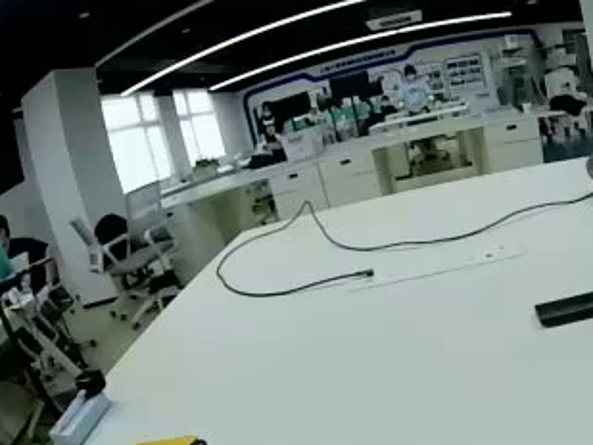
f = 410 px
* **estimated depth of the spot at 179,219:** 3.15 metres
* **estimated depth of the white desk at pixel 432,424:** 0.32 metres
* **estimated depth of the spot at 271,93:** 5.31 metres
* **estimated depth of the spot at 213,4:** 3.78 metres
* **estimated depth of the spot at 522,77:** 2.85 metres
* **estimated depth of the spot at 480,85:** 3.79 metres
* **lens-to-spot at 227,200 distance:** 3.54 metres
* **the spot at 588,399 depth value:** 0.26 metres
